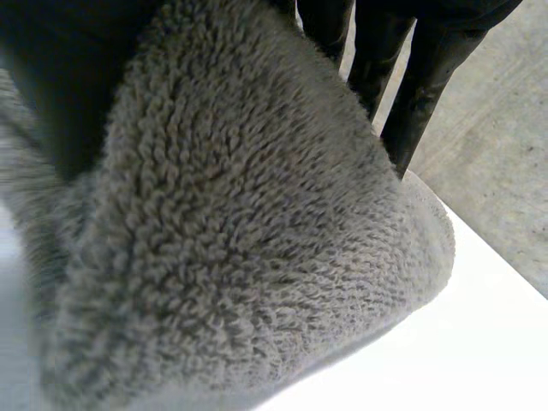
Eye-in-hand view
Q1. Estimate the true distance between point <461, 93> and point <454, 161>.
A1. 0.120 m

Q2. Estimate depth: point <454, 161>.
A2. 0.604 m

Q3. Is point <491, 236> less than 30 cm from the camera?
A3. no

